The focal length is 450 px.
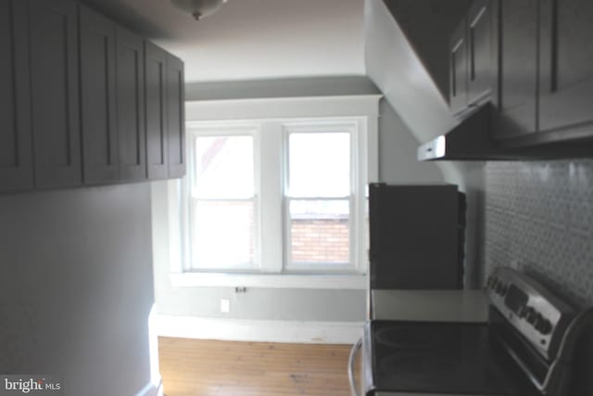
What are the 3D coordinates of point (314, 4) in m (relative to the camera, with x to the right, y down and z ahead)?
(0.09, -0.93, 2.18)

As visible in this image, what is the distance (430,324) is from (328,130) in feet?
7.93

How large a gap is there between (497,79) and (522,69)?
0.16 m

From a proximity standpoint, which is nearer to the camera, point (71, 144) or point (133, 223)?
point (71, 144)

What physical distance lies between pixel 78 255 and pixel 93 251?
0.14m

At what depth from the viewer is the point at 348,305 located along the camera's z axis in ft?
13.3

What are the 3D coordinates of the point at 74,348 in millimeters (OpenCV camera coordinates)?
(-1081, 731, 2205)

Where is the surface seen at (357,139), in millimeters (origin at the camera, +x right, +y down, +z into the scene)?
(541, -521, 4039)

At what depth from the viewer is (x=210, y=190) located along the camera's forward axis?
4.29m

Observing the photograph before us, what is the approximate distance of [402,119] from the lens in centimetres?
382

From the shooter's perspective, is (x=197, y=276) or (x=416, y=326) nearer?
(x=416, y=326)

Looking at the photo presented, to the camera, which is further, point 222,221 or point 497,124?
point 222,221

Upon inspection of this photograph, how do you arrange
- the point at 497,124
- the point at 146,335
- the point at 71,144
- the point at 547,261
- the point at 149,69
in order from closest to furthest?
the point at 497,124, the point at 547,261, the point at 71,144, the point at 149,69, the point at 146,335

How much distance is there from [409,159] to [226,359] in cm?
229

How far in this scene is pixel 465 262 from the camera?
2.66 m

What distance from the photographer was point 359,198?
406 centimetres

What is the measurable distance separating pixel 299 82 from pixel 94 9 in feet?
6.58

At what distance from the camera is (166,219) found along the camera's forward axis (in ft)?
13.9

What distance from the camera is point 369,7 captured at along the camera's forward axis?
7.27ft

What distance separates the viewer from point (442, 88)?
86.6 inches

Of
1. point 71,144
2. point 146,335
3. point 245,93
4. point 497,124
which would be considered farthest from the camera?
point 245,93

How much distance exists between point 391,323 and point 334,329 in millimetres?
2148

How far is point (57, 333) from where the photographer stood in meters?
2.08
